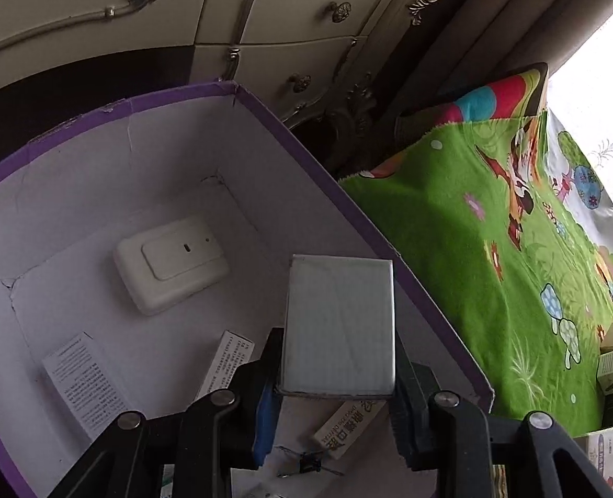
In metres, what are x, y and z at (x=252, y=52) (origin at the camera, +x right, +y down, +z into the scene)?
(-0.059, -0.201, 0.283)

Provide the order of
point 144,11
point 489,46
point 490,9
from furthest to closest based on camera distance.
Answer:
point 489,46, point 490,9, point 144,11

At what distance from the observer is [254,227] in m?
0.299

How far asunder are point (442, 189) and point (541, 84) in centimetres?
29.6

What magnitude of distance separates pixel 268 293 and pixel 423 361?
139 mm

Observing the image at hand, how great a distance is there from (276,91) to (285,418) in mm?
354

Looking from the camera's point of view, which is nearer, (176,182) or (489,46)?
(176,182)

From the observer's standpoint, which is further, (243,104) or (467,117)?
(467,117)

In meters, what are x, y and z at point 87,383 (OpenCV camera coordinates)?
(-0.144, 0.085, 0.160)

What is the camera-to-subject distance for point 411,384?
0.267ft

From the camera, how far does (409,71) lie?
478mm

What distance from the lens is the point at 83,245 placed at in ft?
0.751

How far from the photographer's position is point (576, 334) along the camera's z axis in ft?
0.846

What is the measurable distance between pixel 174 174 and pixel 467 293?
25.3 cm

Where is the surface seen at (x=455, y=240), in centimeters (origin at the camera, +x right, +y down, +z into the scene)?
(9.9, -0.6, 19.9)

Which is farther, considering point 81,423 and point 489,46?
point 489,46

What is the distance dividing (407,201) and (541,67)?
12.83 inches

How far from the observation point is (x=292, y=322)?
0.094m

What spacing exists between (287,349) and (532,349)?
23.9 cm

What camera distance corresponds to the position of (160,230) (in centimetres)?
24.0

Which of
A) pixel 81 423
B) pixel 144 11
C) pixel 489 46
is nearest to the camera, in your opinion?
pixel 81 423

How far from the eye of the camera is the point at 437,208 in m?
0.202

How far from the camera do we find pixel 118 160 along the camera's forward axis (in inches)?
8.10
